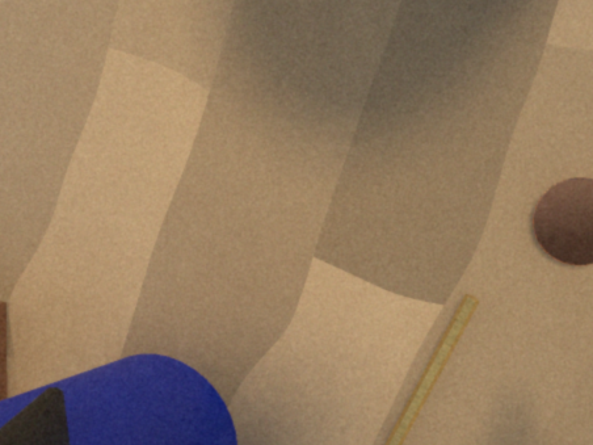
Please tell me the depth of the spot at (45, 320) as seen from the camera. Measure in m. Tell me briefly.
The estimated depth of the spot at (45, 320) from the camera is 0.234 m.
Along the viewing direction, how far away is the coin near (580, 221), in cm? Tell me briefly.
Seen from the camera, the coin near (580, 221) lies at a depth of 17.3 cm.
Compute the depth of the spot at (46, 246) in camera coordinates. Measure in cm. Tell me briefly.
Looking through the camera, the spot at (46, 246) is about 23.0 cm away.
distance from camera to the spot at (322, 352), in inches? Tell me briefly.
The camera is separated from the spot at (322, 352) by 8.0 in.
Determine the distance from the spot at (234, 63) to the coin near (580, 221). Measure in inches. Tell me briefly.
distance from the spot at (234, 63) to the coin near (580, 221) is roughly 3.8 in
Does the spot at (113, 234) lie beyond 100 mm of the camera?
Yes
